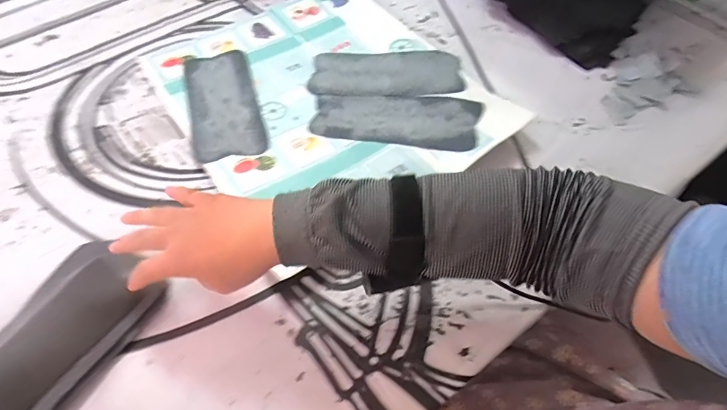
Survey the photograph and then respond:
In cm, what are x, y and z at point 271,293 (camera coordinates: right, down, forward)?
(-9.8, 9.4, 42.2)

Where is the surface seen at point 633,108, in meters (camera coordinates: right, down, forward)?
(0.393, -0.141, 0.577)

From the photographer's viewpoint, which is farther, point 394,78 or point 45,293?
point 394,78

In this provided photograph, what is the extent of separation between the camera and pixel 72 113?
1.856 ft

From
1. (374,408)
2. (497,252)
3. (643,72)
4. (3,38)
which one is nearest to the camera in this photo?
(497,252)

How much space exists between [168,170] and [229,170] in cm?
8.0

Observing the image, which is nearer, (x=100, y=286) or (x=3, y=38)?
(x=100, y=286)

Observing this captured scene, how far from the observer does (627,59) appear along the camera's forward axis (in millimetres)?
623

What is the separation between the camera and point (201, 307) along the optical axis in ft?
1.349

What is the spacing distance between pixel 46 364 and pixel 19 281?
4.78 inches

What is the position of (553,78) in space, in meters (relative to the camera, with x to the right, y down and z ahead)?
(0.295, -0.197, 0.617)

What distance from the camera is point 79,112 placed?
56.7 cm

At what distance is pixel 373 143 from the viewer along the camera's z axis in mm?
537

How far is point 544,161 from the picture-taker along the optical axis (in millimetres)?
541

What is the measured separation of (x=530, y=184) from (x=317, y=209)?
163 millimetres

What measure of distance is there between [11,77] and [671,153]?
0.983m

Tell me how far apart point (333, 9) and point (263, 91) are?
246 mm

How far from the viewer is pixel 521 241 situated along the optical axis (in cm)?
29.1

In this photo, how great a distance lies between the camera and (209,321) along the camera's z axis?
1.325 feet

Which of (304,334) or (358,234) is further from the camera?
(304,334)

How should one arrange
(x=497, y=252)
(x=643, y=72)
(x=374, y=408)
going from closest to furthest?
(x=497, y=252) → (x=374, y=408) → (x=643, y=72)

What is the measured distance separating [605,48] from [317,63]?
1.538 feet

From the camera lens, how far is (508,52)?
648 mm
